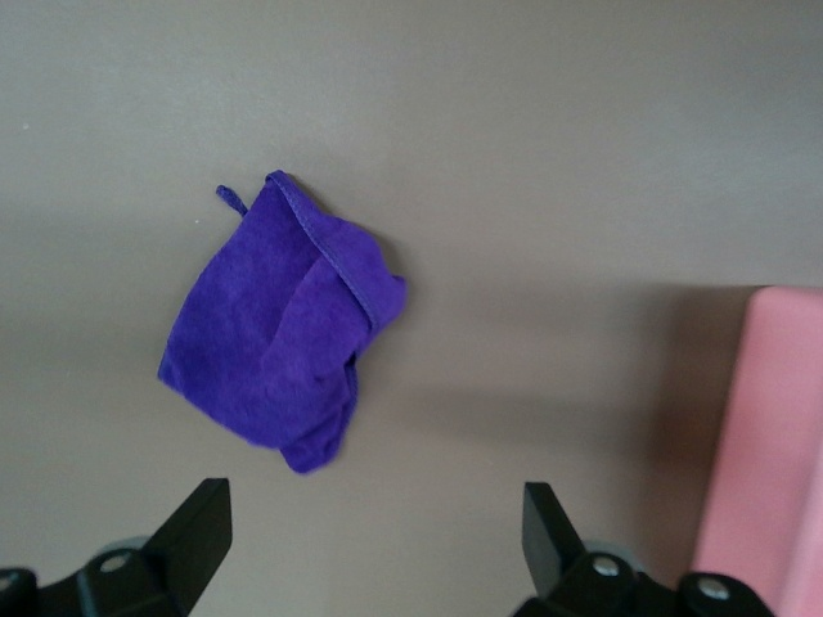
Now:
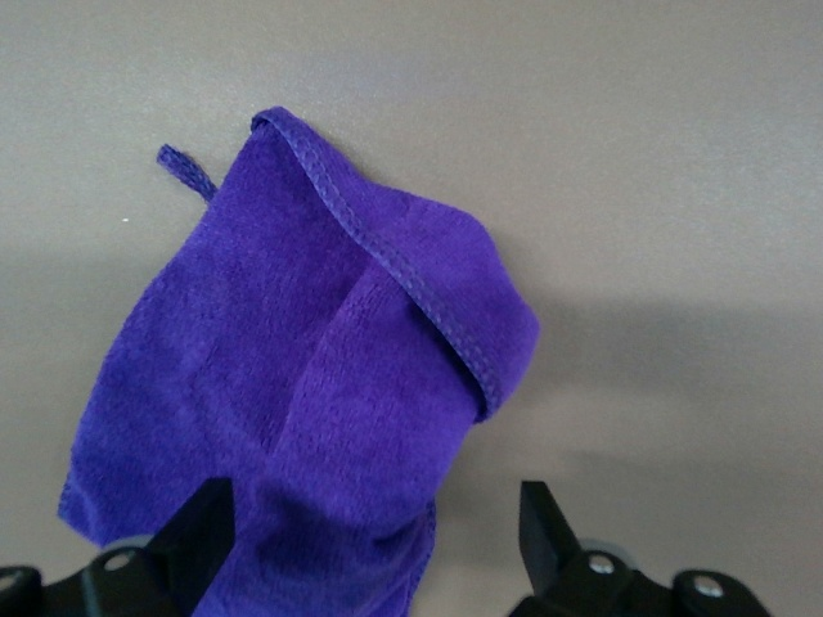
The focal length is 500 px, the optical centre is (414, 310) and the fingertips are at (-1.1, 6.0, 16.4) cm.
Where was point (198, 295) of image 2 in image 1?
[237, 264]
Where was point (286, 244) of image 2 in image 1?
[281, 242]
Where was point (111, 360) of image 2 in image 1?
[191, 295]
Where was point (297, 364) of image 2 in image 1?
[285, 301]
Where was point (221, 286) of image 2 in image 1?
[249, 261]
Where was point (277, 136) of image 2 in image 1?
[278, 188]
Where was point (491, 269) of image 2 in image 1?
[375, 260]
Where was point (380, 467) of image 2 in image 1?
[319, 346]
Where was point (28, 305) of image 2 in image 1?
[143, 264]
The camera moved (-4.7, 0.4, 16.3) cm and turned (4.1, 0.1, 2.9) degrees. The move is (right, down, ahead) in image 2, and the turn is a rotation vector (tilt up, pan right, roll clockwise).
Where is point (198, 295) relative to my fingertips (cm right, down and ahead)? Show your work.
Match in image 1: (237, 264)
Lens distortion: small
Without the rotation = (237, 264) rotated by (-4.1, -0.1, -2.9) degrees = (235, 309)
Parallax in x = 235 - 198 = 37 px
Pixels from centre = 235 - 414 = -179 px
Depth = (focal length * move right - pixels from centre * move ahead) / parallax = (500 * (-4.7) - (-179) * 16.3) / 37 = (-2350 - (-2917.7)) / 37 = 567.7 / 37 = 15.3 cm
Right of the camera = (x - centre x) * depth / focal length = (198 - 414) * 15.3 / 500 = -6.6 cm
Down from the camera = (y - centre y) * depth / focal length = (295 - 310) * 15.3 / 500 = -0.5 cm
Offset = (right, down, depth) - fingertips = (-6.6, -0.5, 15.3) - (-1.1, 6.0, 16.4) = (-5.5, -6.5, -1.1) cm
Would closing now pinch that exact spot? no
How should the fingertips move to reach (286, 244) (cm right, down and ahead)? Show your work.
Match in image 1: (281, 242)
Lens distortion: small
Without the rotation = (281, 242) rotated by (-4.1, -0.1, -2.9) degrees = (279, 285)
Parallax in y = 285 - 244 = 41 px
Pixels from centre = 285 - 310 = -25 px
Depth = (focal length * move down - pixels from centre * move ahead) / parallax = (500 * 0.4 - (-25) * 16.3) / 41 = (200 - (-407.5)) / 41 = 607.5 / 41 = 14.8 cm
Right of the camera = (x - centre x) * depth / focal length = (286 - 414) * 14.8 / 500 = -3.8 cm
Down from the camera = (y - centre y) * depth / focal length = (244 - 310) * 14.8 / 500 = -2.0 cm
Offset = (right, down, depth) - fingertips = (-3.8, -2.0, 14.8) - (-1.1, 6.0, 16.4) = (-2.7, -8.0, -1.6) cm
Would closing now pinch that exact spot? no
